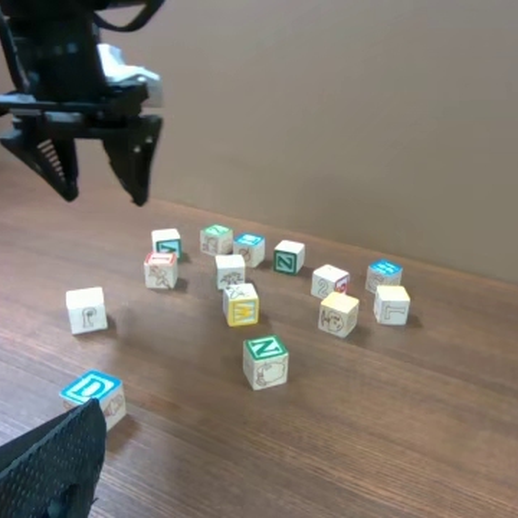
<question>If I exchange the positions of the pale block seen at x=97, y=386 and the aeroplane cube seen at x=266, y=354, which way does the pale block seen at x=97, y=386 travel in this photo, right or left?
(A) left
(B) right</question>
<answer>(B)</answer>
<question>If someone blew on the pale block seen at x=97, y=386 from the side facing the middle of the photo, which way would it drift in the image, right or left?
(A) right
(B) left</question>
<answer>(B)</answer>
